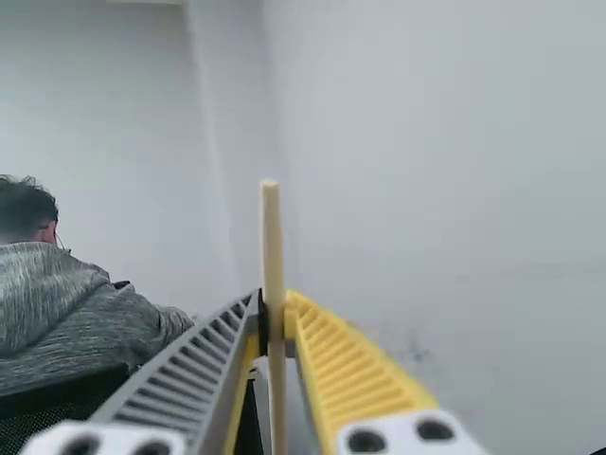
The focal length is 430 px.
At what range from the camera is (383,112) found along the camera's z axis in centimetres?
83.8

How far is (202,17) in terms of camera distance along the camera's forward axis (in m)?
1.262

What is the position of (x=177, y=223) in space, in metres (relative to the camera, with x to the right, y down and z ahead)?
(-0.404, 0.005, 1.512)

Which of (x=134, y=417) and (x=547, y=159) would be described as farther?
(x=547, y=159)

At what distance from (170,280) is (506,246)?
1132 millimetres

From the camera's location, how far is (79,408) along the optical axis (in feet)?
1.926

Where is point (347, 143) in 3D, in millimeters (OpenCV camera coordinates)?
(122, -172, 948)

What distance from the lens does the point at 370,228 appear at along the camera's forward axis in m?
0.927

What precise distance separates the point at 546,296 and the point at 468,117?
29.1 cm

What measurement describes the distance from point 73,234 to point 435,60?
1.228 meters

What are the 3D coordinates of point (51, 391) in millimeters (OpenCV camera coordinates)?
(-324, 228, 580)

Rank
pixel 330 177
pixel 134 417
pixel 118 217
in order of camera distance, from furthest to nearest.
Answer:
pixel 118 217 > pixel 330 177 > pixel 134 417

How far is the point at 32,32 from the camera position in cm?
140.6

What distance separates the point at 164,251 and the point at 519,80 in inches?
47.68

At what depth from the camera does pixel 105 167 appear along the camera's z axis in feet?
4.792

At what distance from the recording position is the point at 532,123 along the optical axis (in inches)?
23.41

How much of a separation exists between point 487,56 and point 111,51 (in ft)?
4.182

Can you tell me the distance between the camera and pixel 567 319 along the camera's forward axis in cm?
59.9

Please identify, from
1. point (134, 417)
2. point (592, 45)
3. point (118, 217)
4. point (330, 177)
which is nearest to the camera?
point (134, 417)

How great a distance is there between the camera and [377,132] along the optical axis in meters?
0.862

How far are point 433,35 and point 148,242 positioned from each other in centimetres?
112.5

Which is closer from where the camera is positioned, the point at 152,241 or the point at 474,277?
the point at 474,277

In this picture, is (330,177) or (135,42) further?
(135,42)
